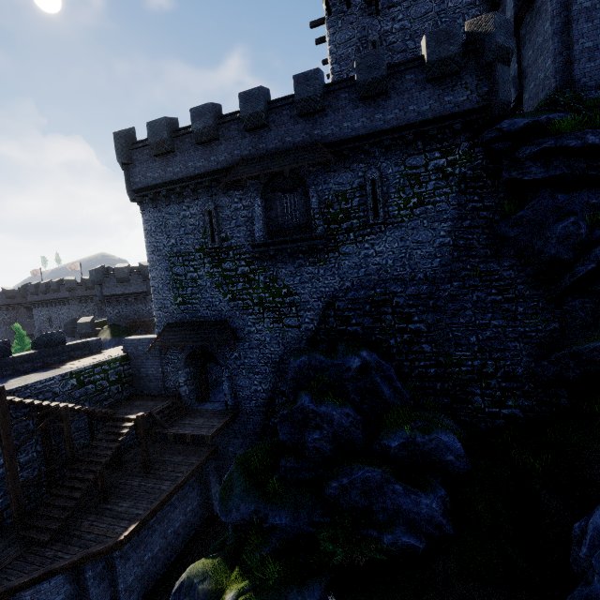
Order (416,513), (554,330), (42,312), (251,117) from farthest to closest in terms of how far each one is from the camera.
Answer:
(42,312) > (251,117) > (554,330) > (416,513)

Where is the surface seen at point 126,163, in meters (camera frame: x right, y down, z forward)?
(-10.66, -8.36, 18.39)

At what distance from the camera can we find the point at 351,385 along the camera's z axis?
43.7 feet

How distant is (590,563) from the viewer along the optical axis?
7.71 metres

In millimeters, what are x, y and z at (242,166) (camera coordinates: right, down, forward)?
(-3087, -7153, 16062)

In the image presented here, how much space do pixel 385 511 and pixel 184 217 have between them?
1773cm

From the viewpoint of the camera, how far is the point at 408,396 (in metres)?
13.5

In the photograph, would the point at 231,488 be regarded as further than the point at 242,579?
Yes

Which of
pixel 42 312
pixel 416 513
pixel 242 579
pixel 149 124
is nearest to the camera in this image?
pixel 416 513

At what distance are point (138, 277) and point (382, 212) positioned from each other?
3134cm

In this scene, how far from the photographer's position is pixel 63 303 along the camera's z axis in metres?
48.2

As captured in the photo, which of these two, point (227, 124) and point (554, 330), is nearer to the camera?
point (554, 330)

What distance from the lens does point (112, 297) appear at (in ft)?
115

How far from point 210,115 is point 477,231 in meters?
14.7

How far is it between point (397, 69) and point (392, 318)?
37.3 ft

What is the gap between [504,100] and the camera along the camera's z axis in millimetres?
12602

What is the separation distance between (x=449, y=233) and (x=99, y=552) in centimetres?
1987

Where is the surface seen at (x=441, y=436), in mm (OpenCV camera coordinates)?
(5192, 5019, 11039)

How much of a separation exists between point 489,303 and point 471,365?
287 centimetres

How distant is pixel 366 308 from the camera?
49.2 ft

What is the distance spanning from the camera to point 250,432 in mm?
17984

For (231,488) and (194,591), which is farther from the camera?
(231,488)

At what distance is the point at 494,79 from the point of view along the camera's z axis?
1252cm
